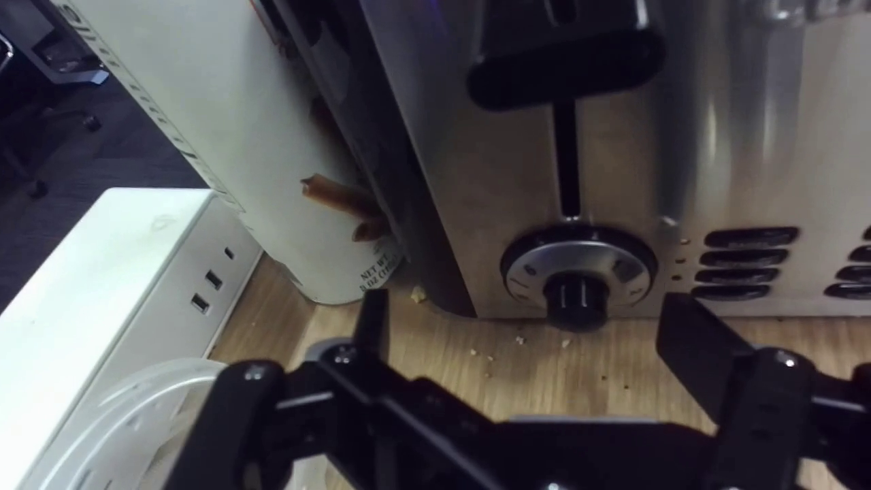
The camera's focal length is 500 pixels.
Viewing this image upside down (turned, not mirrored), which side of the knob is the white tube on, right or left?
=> right
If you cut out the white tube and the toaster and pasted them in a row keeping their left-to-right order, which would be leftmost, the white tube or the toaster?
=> the white tube
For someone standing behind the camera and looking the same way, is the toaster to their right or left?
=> right
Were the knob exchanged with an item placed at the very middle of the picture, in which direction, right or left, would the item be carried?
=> right
